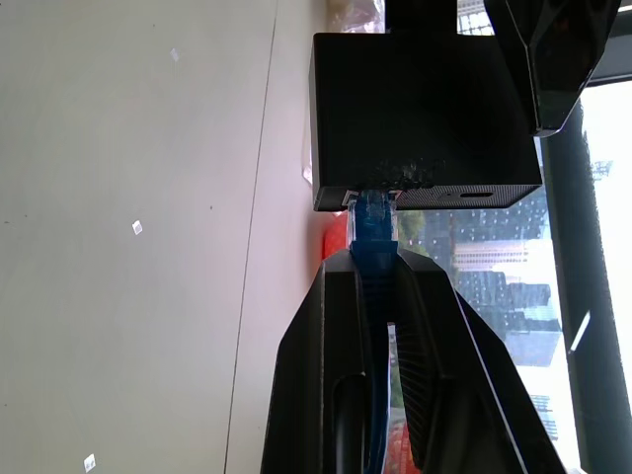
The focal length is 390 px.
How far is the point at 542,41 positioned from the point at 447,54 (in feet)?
0.08

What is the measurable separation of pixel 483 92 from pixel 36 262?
0.15 metres

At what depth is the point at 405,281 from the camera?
0.08 m

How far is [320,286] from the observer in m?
0.08

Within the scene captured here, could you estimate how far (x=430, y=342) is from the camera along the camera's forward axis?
0.06 metres

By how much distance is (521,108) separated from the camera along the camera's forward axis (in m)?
0.10

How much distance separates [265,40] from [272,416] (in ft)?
1.25

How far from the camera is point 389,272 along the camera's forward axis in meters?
0.09

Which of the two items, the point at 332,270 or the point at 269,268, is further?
the point at 269,268

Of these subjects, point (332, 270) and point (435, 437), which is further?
point (332, 270)

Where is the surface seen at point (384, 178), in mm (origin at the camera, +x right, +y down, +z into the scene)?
(18, -14, 93)

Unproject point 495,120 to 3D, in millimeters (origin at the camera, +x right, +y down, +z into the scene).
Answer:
(47, -29, 98)

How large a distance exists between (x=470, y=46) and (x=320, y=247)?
0.37 metres

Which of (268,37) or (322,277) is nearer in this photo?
(322,277)

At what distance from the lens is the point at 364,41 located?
0.347ft

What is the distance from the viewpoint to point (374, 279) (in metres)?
0.09

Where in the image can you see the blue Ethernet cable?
[372,222]

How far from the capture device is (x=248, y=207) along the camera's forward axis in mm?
315
